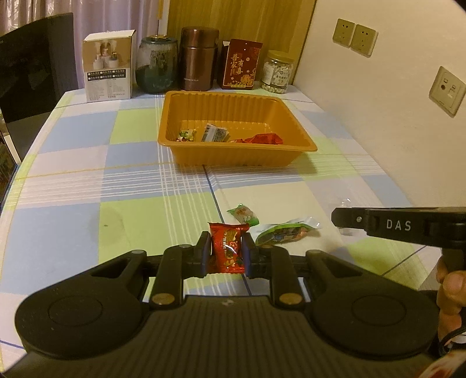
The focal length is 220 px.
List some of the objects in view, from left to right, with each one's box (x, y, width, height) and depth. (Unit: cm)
- white cardboard box: [82, 30, 55, 72]; 42.2 cm
- glass jar: [135, 35, 43, 59]; 51.8 cm
- orange plastic basket: [158, 91, 159, 75]; 50.3 cm
- brown metal thermos: [179, 27, 40, 64]; 51.7 cm
- green snack packet: [227, 204, 32, 23]; 30.6 cm
- green snack packet: [248, 217, 73, 28]; 28.3 cm
- glass jar: [261, 50, 33, 44]; 63.4 cm
- clear plastic wrapper: [331, 198, 23, 38]; 37.2 cm

